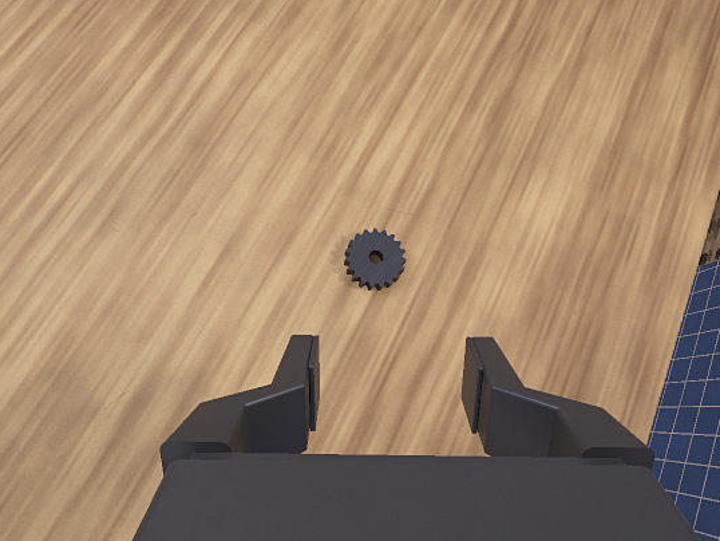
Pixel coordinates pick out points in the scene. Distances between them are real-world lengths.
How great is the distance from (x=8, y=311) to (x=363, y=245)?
0.17m

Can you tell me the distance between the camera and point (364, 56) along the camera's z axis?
0.31 metres

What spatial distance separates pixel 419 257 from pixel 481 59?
0.14 meters

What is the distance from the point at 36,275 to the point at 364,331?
0.16 metres

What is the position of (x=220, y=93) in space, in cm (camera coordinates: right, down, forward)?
(-8.0, -10.1, 29.0)

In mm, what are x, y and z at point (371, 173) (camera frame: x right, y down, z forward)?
(6, -55, 289)

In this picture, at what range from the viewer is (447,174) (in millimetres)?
295

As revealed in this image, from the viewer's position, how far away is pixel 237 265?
0.871 ft

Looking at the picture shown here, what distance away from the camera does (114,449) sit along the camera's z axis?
0.24 metres

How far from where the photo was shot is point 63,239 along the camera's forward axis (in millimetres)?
257

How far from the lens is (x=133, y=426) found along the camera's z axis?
24.0cm

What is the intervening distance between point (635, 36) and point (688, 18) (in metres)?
0.05

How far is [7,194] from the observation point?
0.851ft

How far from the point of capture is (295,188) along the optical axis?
11.05 inches
